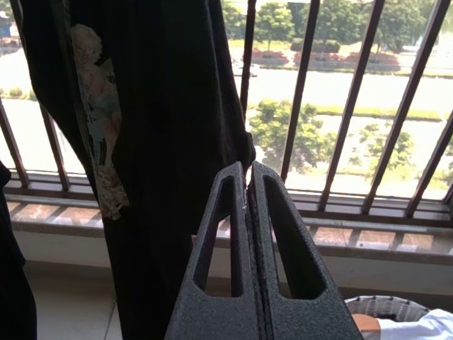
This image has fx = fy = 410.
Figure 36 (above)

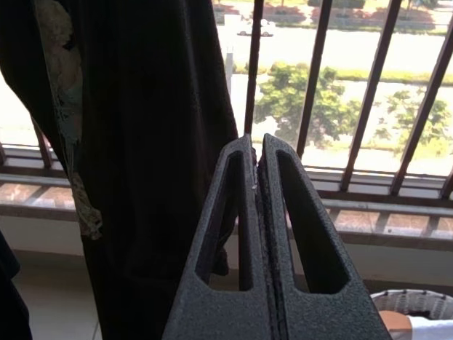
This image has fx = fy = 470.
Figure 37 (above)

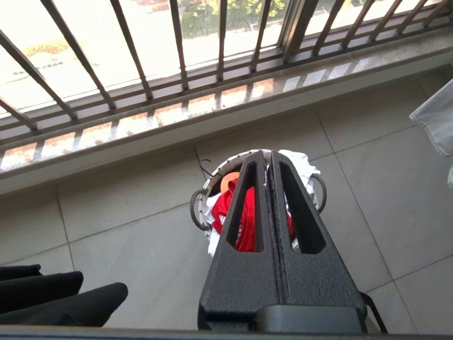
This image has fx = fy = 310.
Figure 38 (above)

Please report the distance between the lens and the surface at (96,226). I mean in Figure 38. around 1.31 metres
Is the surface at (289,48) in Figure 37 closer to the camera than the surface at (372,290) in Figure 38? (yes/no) yes
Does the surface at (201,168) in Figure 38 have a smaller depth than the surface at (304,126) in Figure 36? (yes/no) no
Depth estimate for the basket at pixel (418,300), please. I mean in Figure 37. around 1.01 metres
